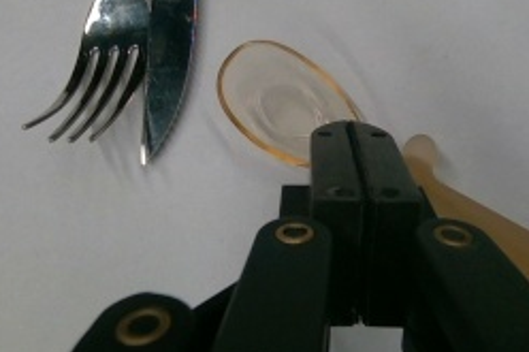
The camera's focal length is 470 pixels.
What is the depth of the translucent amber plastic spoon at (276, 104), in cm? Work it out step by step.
Actual size ≈ 2.9 cm
Edge pixels: (245, 136), (316, 65)
Apparent size = √((316 − 245)² + (136 − 65)²) = 100 px
Depth = focal length × actual size / apparent size = 470 × 2.9 / 100 = 13.6 cm
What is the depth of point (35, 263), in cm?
12.2
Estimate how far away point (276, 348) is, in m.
0.047
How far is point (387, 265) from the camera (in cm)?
7.2
